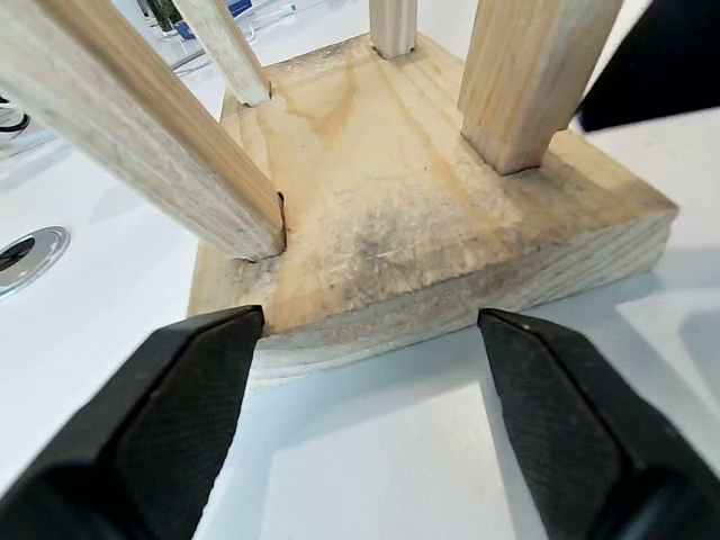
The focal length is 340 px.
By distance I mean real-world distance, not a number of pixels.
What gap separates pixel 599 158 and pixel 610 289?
0.05 meters

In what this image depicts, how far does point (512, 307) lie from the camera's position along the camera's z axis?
10.6cm

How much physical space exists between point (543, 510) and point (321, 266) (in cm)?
8.2

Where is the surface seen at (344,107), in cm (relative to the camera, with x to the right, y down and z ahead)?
(-1.2, -10.2, 18.6)

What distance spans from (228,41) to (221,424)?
0.23 meters

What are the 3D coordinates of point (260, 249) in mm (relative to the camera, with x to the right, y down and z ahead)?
(-36, -15, 114)

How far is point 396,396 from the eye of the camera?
110 millimetres

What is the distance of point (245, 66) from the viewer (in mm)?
216

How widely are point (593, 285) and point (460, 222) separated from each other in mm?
46

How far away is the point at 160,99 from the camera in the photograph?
81 mm

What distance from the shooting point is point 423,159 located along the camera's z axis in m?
0.14

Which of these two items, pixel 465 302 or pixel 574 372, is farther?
pixel 465 302

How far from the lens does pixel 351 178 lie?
0.453 ft

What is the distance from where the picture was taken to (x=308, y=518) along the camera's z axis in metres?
0.09

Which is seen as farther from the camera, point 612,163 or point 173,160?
point 612,163

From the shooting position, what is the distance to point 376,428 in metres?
0.10

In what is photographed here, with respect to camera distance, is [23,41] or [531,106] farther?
[531,106]

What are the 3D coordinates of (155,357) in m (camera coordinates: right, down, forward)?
(-0.039, 0.012, 0.063)

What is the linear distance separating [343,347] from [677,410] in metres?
0.09

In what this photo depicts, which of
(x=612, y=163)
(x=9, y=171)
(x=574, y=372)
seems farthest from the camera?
(x=9, y=171)

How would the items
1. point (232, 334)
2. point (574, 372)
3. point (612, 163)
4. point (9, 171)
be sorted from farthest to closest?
1. point (9, 171)
2. point (612, 163)
3. point (232, 334)
4. point (574, 372)

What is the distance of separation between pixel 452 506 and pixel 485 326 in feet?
0.15

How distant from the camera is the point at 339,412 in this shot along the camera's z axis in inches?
4.39
